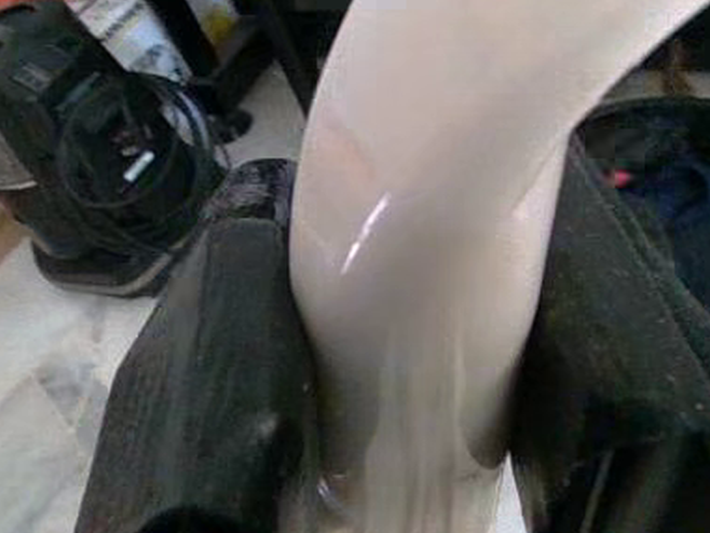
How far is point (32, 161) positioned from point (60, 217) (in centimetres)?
9.8

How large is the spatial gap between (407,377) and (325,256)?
0.013 metres

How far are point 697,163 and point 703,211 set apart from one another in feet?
0.152

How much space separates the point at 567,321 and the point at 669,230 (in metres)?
0.599

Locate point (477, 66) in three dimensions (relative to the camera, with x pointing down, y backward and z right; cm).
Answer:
(-2.0, -7.6, 1.2)

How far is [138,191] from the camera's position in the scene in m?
1.020

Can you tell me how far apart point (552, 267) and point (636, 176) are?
0.625 metres

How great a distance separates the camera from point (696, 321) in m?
0.064

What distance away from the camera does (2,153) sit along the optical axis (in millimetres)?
972

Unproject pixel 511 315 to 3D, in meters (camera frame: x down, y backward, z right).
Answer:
(0.004, -0.064, 0.013)

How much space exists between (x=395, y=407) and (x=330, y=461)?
12 mm

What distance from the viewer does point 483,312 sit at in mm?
62

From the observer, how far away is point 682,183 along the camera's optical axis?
63.0 centimetres

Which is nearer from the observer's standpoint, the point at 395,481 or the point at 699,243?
the point at 395,481

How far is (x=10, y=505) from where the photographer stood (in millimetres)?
981

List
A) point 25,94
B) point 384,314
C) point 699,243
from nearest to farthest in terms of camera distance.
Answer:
point 384,314
point 699,243
point 25,94

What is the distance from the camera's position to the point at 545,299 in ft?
0.218

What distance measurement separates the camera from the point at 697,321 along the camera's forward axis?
64 millimetres

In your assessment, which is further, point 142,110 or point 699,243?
point 142,110

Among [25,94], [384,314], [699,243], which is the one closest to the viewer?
[384,314]

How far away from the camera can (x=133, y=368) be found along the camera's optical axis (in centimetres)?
6.6

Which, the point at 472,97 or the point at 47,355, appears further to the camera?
the point at 47,355

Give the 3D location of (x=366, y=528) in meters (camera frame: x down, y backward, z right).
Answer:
(0.028, -0.083, 0.001)
